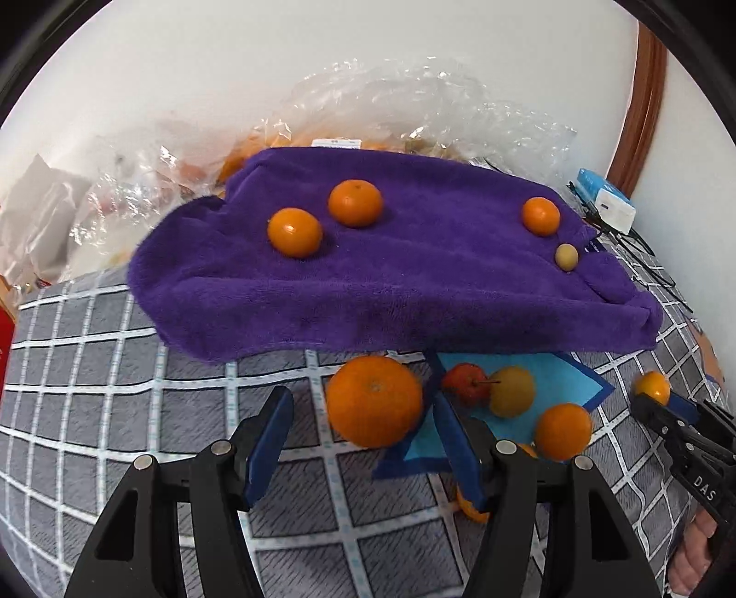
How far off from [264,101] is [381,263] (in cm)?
32.3

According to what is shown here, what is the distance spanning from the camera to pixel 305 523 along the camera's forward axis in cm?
9.0

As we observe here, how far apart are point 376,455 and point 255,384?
2.59 inches

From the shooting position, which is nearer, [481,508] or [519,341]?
[481,508]

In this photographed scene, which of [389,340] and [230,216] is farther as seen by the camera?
[230,216]

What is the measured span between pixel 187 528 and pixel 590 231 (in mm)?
372

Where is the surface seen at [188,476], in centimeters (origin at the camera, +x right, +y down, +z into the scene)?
(-5.1, 4.6, 6.2)

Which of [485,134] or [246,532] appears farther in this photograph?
[485,134]

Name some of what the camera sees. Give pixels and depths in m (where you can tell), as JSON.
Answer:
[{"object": "yellow fruit", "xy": [512, 392], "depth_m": 0.115}, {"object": "purple towel", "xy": [391, 276]}, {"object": "red fruit", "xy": [467, 384], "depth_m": 0.118}]

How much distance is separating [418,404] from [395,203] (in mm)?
190

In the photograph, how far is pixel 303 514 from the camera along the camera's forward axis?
0.303 ft

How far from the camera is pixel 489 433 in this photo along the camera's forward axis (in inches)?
3.17

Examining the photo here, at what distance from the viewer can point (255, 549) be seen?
0.078 m

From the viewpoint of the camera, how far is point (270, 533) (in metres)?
0.085

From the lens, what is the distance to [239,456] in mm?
70

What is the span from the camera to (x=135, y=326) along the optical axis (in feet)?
0.448

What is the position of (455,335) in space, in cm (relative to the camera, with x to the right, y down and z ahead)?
(4.6, 0.8, 13.7)

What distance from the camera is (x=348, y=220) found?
195mm
